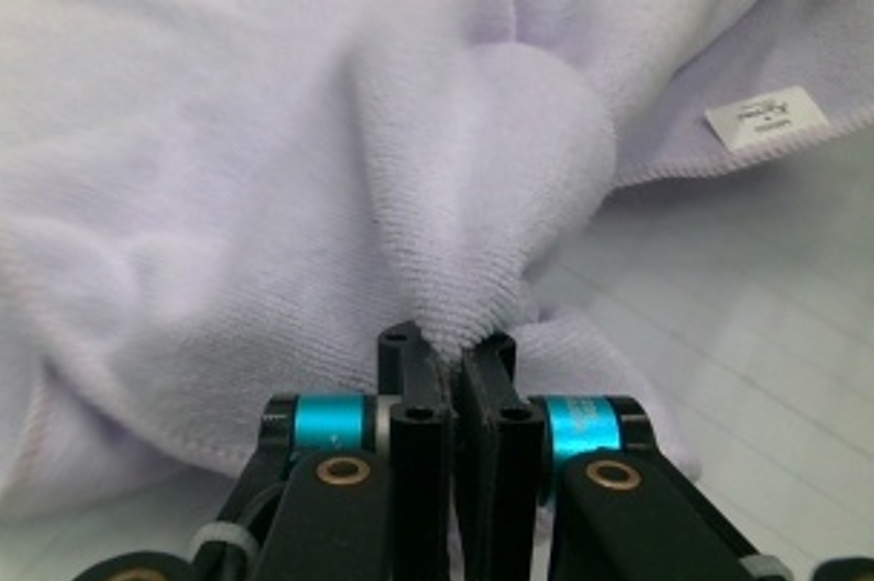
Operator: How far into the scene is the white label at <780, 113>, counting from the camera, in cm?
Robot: Somewhere near 18.6 cm.
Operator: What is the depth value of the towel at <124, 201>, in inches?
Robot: The depth is 7.2 in.
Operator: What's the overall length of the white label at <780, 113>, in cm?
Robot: close to 3.0 cm
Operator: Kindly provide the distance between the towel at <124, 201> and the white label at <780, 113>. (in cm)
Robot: Estimated: 19.9 cm.
